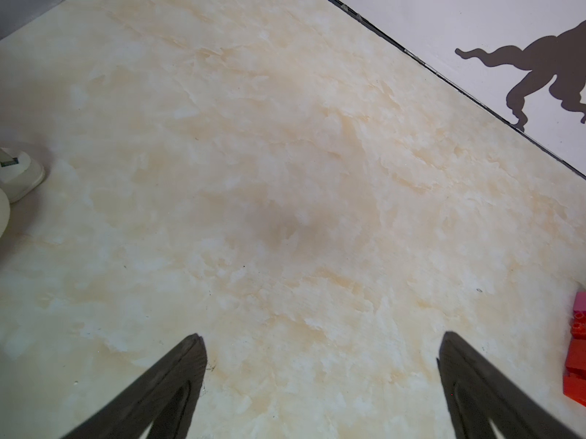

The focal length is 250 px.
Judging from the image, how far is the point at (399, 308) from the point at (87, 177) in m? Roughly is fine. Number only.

0.31

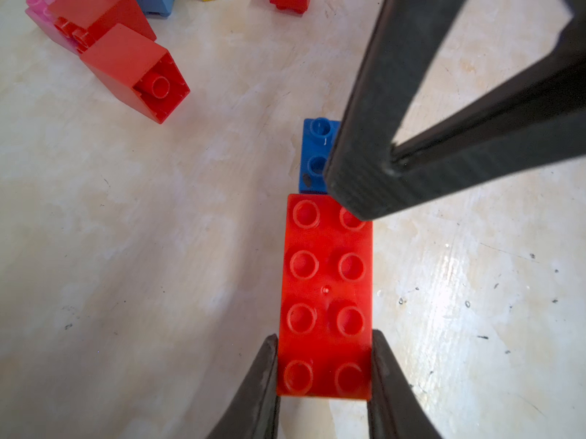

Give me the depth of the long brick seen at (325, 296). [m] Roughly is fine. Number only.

0.08

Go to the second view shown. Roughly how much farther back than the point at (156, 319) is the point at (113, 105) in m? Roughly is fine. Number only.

0.04

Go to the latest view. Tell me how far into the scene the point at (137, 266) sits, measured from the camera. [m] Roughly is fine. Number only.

0.15

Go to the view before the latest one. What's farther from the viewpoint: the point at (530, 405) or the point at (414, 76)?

point at (414, 76)

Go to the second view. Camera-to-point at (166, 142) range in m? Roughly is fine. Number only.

0.17

